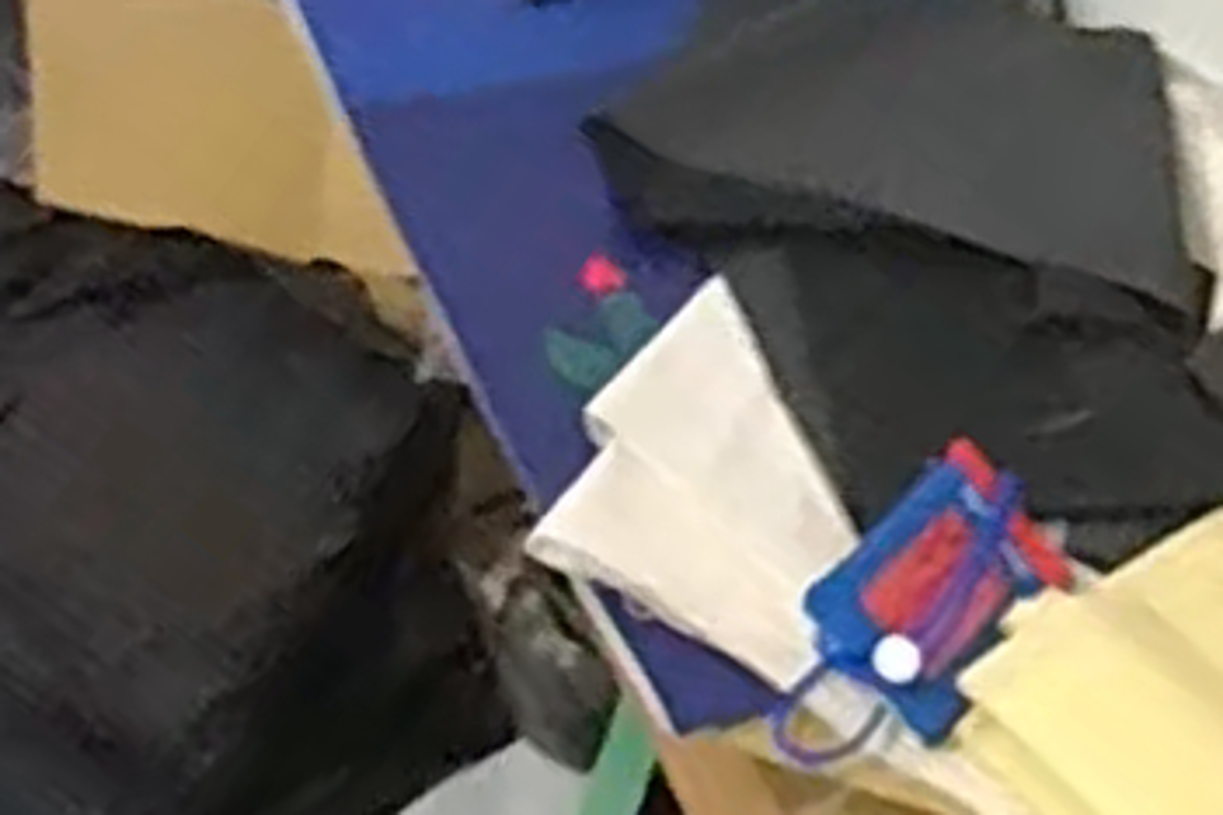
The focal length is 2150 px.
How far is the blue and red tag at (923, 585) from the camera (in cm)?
88.3
